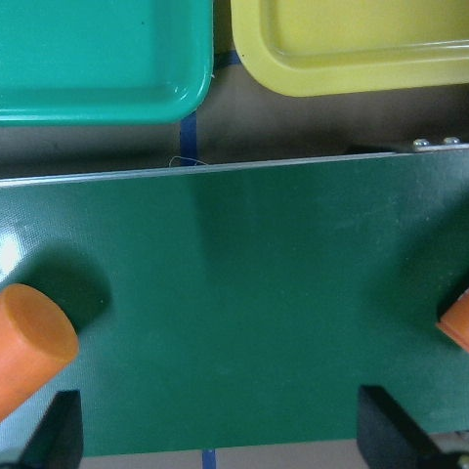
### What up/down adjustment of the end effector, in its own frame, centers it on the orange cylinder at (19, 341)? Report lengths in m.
0.009 meters up

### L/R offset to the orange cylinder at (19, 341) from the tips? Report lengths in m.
0.081 meters left

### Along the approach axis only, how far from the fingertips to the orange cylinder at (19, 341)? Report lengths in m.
0.031 meters

